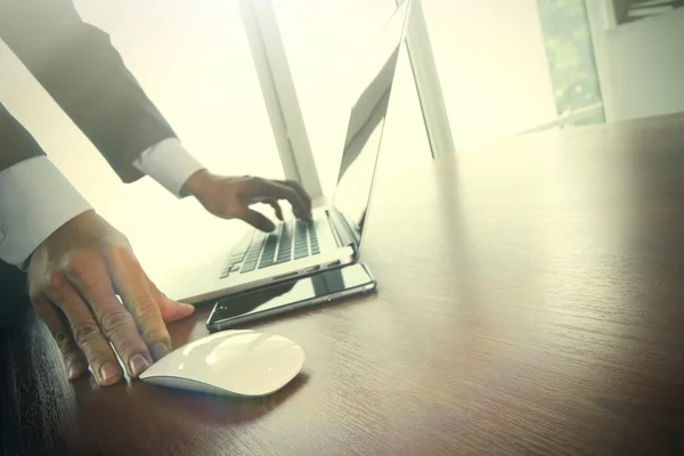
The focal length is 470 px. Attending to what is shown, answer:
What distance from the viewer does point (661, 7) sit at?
2211 mm

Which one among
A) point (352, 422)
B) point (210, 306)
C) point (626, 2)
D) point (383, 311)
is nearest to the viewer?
point (352, 422)

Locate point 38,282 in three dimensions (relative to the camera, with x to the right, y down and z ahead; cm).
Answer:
(-39, 7, 61)

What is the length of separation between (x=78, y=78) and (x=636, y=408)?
1499 millimetres

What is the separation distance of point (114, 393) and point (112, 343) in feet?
0.27

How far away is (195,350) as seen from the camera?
0.43 m

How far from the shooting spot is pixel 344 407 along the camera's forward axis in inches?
12.3

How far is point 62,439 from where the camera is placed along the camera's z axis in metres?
0.39

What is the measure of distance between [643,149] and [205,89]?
161 centimetres

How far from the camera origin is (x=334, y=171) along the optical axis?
2145 millimetres

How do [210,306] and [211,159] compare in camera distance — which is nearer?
[210,306]

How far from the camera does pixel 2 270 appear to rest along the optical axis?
997 millimetres

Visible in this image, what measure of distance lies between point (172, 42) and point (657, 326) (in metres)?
1.95

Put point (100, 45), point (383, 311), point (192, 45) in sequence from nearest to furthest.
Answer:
point (383, 311) → point (100, 45) → point (192, 45)

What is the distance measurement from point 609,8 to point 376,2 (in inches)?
47.2

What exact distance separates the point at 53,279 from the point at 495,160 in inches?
40.2

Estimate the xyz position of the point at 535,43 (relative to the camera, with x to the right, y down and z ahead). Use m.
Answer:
(1.09, -1.04, 2.65)

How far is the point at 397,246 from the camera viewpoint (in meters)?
0.70

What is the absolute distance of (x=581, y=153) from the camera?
0.92 meters

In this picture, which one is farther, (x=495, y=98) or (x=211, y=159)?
(x=495, y=98)

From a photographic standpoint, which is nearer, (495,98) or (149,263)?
(149,263)

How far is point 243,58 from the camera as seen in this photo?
1992 millimetres

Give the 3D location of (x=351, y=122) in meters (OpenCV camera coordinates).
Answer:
(0.02, -0.26, 1.14)
